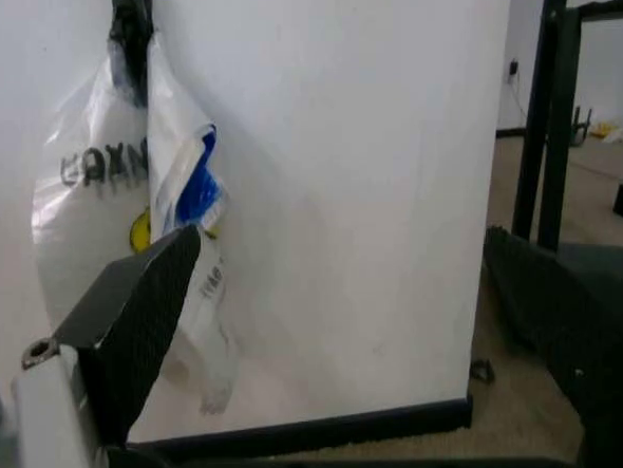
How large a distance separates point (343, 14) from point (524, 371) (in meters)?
0.720

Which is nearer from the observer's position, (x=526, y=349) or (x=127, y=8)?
(x=127, y=8)

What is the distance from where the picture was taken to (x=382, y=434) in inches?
25.83

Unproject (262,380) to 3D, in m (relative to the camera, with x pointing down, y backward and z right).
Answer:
(0.195, -0.604, -0.088)

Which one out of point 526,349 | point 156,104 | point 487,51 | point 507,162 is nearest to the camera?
point 156,104

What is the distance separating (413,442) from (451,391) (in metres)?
0.103

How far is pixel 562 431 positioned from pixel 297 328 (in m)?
0.542

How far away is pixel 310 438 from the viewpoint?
25.27 inches

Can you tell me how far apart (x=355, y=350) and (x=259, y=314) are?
0.177 metres

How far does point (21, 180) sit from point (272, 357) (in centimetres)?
42.5

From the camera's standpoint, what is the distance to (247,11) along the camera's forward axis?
1.463 ft

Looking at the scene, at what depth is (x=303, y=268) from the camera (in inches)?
21.78

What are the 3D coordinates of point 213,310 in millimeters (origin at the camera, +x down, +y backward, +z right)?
(81, -483, -139)

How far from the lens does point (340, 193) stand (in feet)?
1.724

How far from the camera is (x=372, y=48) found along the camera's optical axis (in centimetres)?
47.4

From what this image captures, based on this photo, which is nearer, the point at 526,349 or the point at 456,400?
the point at 456,400

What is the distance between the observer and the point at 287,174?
509 mm

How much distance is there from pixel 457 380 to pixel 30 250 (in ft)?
2.423

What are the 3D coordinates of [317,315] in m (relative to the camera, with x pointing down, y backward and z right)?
(0.103, -0.579, 0.009)

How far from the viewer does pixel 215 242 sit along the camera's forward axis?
19.96 inches

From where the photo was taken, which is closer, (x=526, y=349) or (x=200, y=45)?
(x=200, y=45)

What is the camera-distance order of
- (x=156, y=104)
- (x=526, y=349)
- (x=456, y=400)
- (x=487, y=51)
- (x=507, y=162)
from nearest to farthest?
(x=156, y=104) < (x=487, y=51) < (x=456, y=400) < (x=526, y=349) < (x=507, y=162)

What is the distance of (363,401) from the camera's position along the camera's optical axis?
639mm
